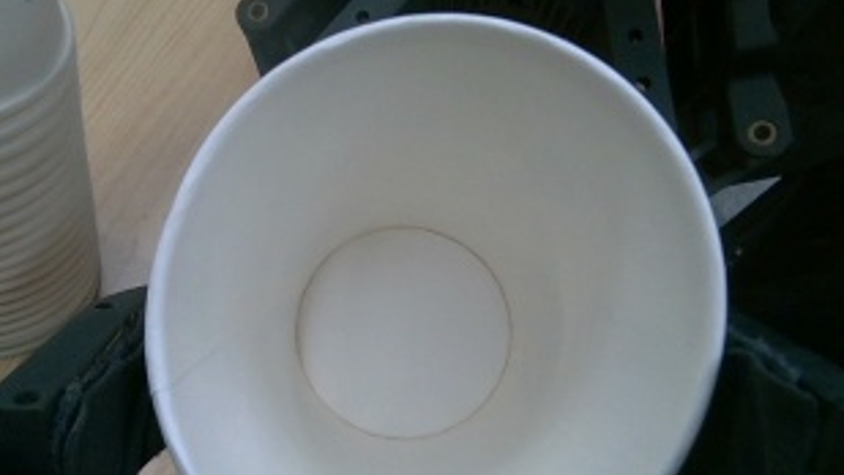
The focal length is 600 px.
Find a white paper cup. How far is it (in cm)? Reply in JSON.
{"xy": [438, 304], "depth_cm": 11.7}
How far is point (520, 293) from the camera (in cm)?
10.8
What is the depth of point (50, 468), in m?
0.067
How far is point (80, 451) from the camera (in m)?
0.070
